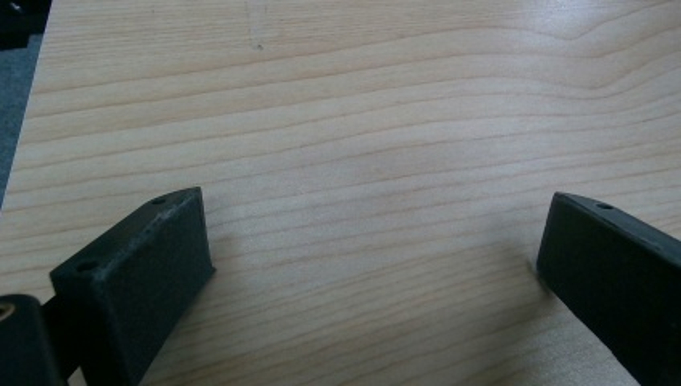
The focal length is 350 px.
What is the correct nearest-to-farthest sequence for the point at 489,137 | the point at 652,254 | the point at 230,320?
the point at 652,254 < the point at 230,320 < the point at 489,137

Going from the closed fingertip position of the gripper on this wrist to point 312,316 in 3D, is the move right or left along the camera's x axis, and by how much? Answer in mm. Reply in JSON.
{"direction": "left", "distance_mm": 18}

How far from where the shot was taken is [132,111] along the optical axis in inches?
4.68

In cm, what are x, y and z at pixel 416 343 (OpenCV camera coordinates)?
(2.1, 4.0, 9.2)

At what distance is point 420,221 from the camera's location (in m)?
0.105

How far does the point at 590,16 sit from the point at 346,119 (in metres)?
0.114

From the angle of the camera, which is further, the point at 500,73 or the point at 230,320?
the point at 500,73

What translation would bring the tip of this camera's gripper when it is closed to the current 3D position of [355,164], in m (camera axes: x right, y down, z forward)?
(-0.005, -0.016, 0.000)

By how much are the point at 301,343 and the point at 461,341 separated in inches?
1.68

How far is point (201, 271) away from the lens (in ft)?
0.281

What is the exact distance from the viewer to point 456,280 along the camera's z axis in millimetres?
98

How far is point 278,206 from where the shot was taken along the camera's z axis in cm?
10.6

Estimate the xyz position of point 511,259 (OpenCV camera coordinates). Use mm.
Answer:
(51, 20, 101)

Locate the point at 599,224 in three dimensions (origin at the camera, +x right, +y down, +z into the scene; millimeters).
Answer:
(53, 7, 70)

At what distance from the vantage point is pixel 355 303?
0.095 meters

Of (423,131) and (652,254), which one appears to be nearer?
(652,254)

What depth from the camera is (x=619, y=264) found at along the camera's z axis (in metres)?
0.067

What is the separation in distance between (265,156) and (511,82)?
93mm

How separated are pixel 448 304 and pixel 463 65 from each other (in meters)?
0.088

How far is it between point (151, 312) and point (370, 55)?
0.110 m

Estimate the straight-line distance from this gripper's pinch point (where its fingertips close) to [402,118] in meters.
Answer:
0.035

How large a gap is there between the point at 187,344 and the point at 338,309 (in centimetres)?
4.0

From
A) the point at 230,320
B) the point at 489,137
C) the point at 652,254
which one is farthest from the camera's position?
the point at 489,137

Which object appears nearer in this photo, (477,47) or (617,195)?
(617,195)

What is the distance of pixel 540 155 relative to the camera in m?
0.116

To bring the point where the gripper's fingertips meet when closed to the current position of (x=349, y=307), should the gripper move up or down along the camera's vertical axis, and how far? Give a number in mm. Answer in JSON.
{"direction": "down", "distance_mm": 25}

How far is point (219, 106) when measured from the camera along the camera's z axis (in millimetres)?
120
